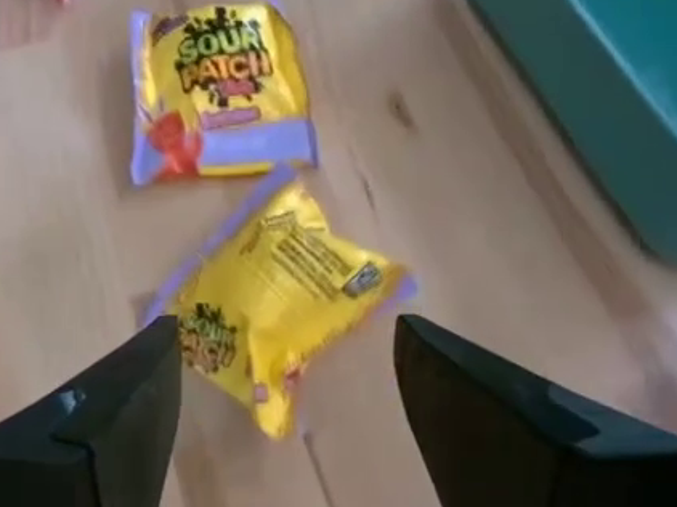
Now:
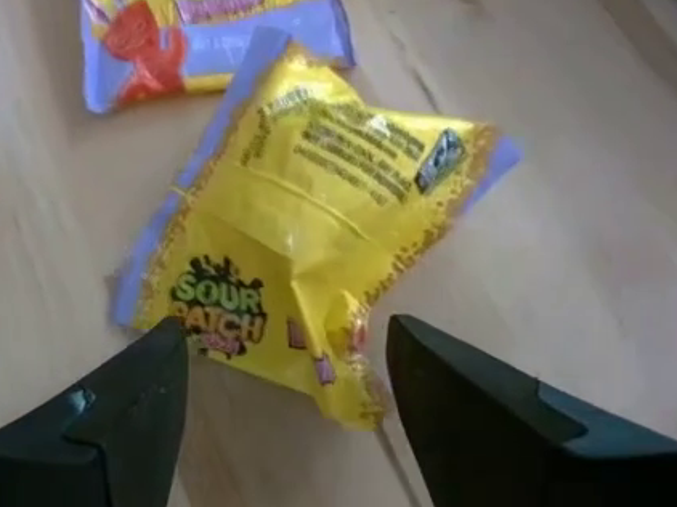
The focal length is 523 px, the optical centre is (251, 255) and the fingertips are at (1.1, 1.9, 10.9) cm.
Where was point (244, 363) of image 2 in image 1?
[215, 378]
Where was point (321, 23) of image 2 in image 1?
[298, 136]
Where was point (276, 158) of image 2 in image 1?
[259, 255]
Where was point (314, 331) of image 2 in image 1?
[257, 368]
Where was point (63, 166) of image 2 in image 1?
[111, 220]
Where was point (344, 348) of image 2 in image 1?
[278, 383]
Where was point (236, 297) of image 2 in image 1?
[219, 334]
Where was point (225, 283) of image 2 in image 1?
[215, 323]
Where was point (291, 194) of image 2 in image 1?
[261, 281]
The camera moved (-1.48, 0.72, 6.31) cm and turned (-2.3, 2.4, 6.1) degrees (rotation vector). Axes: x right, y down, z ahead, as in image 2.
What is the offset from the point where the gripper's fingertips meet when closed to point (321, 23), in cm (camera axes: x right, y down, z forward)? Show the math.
Match in image 1: (298, 136)
Lens distortion: small
Corrected for the turn = (298, 136) rotated by (2.3, -2.4, -6.1) degrees = (262, 111)
Parallax in y = 111 - 23 = 88 px
Pixels from centre = 111 - 255 = -144 px
Depth = (focal length * move down - pixels from centre * move ahead) / parallax = (523 * 0.72 - (-144) * 6.31) / 88 = (376.56 - (-908.64)) / 88 = 1285.2 / 88 = 14.6 cm
Right of the camera = (x - centre x) * depth / focal length = (321 - 251) * 14.6 / 523 = 2.0 cm
Down from the camera = (y - centre y) * depth / focal length = (23 - 255) * 14.6 / 523 = -6.5 cm
Offset = (right, down, depth) - fingertips = (2.0, -6.5, 14.6) - (1.1, 1.9, 10.9) = (0.9, -8.4, 3.7) cm
Between the fingers? no
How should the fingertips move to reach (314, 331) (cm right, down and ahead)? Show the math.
Match in image 1: (257, 368)
Lens distortion: small
Corrected for the turn = (257, 368) rotated by (2.3, -2.4, -6.1) degrees = (246, 346)
Parallax in x = 246 - 314 = -68 px
Pixels from centre = 246 - 251 = -5 px
Depth = (focal length * move right - pixels from centre * move ahead) / parallax = (523 * (-1.48) - (-5) * 6.31) / (-68) = (-774.04 - (-31.55)) / (-68) = -742.49 / (-68) = 10.9 cm
Right of the camera = (x - centre x) * depth / focal length = (314 - 251) * 10.9 / 523 = 1.3 cm
Down from the camera = (y - centre y) * depth / focal length = (331 - 255) * 10.9 / 523 = 1.6 cm
Offset = (right, down, depth) - fingertips = (1.3, 1.6, 10.9) - (1.1, 1.9, 10.9) = (0.2, -0.3, 0.0) cm
Between the fingers? yes
